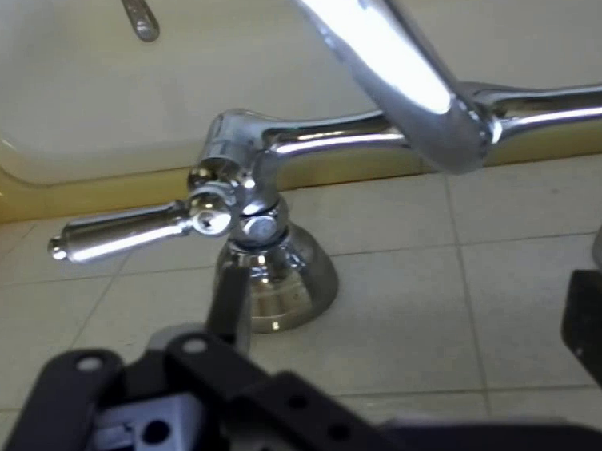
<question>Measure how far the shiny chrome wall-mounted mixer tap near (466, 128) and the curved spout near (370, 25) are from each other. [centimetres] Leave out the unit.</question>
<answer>6.0</answer>
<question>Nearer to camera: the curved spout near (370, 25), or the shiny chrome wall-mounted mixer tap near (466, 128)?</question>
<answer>curved spout</answer>
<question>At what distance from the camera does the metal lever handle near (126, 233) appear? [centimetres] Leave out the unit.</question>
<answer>23.5</answer>
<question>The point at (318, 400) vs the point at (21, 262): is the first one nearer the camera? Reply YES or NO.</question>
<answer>YES</answer>
